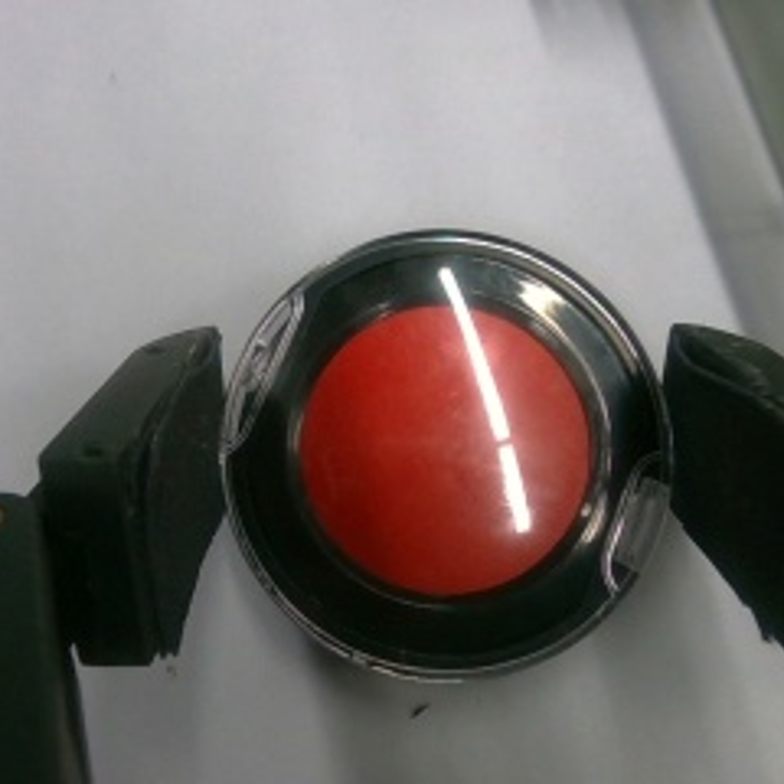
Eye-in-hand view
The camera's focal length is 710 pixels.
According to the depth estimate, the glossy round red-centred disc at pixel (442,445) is 9 cm from the camera.
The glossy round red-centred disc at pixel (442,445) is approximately 4 cm in width.
